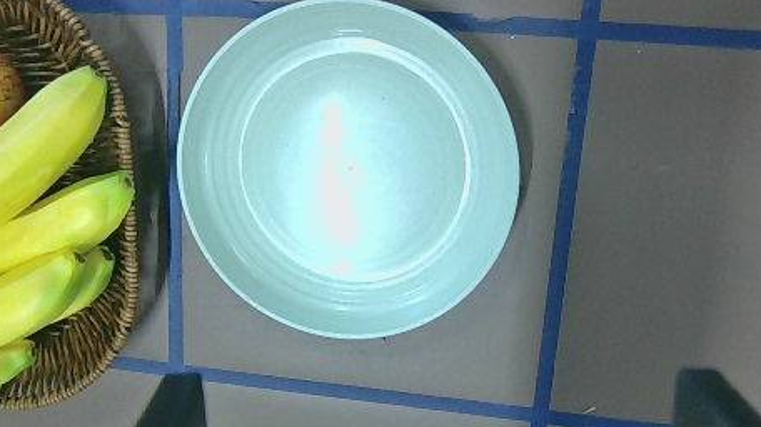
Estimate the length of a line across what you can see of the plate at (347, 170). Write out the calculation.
Real size ≈ 19.4 cm
Edge pixels: (177, 167), (518, 167)
Size in the image = 518 − 177 = 341 px
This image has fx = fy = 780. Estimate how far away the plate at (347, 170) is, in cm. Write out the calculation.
Distance = focal length × real size / size in the image = 780 × 19.4 / 341 = 44.4 cm
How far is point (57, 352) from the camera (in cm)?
49.9
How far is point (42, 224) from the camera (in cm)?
42.8
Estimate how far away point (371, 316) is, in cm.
46.5
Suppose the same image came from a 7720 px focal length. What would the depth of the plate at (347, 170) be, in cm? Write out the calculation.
Distance = focal length × real size / size in the image = 7720 × 19.4 / 341 = 439.2 cm
